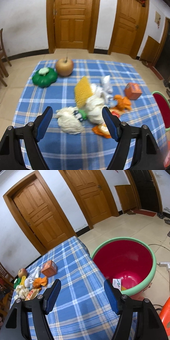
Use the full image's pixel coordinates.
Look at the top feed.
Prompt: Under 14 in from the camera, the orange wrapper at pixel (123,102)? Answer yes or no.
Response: yes

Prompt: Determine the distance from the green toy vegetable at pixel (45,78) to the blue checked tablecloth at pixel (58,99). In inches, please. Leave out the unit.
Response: 3.4

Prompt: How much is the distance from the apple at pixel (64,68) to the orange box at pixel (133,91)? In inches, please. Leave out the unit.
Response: 9.4

